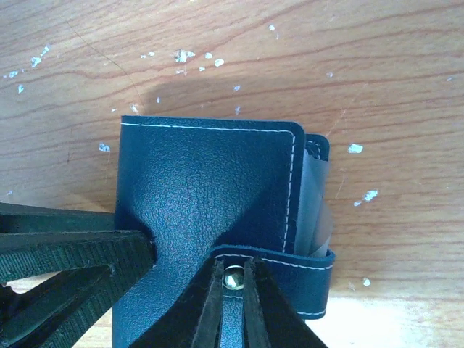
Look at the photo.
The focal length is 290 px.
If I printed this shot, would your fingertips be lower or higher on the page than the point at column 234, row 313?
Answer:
higher
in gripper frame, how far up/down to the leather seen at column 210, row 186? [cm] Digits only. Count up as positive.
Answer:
2.3
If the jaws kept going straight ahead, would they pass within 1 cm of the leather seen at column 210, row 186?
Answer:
no
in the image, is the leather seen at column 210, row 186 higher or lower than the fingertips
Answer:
higher
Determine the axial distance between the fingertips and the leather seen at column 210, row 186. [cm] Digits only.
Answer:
1.6
